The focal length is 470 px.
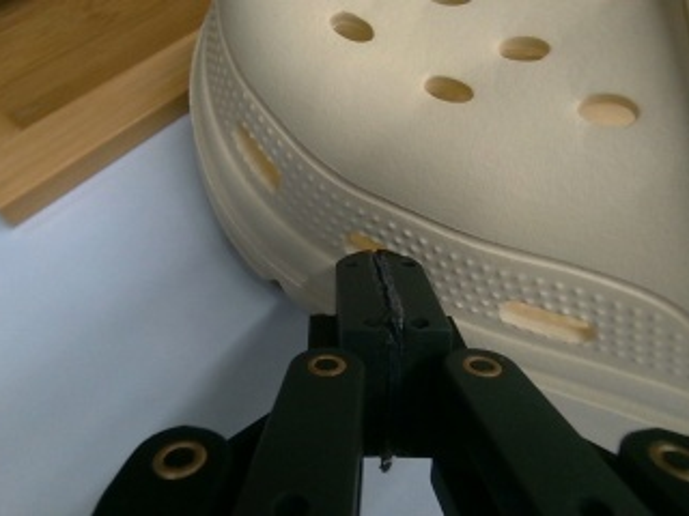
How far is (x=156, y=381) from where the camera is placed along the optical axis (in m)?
0.121

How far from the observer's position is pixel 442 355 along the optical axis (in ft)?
0.252

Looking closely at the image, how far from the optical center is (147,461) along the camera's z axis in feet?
0.181

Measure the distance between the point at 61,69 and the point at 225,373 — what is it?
11.8 cm

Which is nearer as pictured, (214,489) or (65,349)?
(214,489)

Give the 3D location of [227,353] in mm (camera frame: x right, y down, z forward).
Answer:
(-32, 26, 126)

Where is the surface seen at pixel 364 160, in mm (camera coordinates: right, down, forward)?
(4, -22, 104)

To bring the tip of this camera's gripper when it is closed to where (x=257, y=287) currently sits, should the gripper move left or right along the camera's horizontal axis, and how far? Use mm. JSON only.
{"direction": "left", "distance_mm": 32}

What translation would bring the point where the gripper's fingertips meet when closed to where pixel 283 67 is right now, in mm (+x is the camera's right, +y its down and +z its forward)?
(-22, -54, 0)

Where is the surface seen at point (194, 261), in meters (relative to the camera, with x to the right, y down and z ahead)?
(-0.044, 0.001, 0.136)

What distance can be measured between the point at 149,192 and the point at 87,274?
1.22 inches

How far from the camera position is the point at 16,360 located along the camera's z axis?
0.390 feet

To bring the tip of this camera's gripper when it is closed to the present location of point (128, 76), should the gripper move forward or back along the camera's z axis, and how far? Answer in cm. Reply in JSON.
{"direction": "forward", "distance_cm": 3.8}

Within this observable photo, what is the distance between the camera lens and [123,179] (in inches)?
5.69

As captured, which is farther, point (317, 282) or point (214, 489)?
point (317, 282)

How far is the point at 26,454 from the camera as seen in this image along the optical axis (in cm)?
11.1

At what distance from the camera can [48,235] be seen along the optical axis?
0.134m

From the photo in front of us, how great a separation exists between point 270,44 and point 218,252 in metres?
0.060

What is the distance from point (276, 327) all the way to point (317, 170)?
0.050m

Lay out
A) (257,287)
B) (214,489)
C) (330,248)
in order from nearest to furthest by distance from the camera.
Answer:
1. (214,489)
2. (330,248)
3. (257,287)

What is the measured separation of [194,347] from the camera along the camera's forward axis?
126mm

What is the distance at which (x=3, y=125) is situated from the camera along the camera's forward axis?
0.137 metres

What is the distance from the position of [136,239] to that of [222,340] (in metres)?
0.041

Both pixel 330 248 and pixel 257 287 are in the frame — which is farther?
pixel 257 287

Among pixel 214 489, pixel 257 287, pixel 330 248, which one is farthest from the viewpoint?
pixel 257 287

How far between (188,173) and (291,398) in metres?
0.105

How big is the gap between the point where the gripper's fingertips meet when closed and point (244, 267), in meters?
0.044
